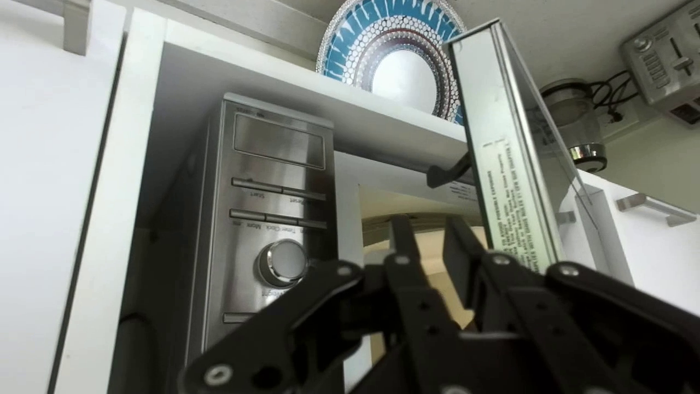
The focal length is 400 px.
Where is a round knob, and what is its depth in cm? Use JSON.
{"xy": [283, 261], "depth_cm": 24.2}
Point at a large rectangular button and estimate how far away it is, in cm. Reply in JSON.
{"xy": [237, 214], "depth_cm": 24.9}
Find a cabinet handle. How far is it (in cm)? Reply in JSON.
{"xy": [681, 216], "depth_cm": 61.5}
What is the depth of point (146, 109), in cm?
23.2
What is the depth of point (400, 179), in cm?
39.5
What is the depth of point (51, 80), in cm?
21.1
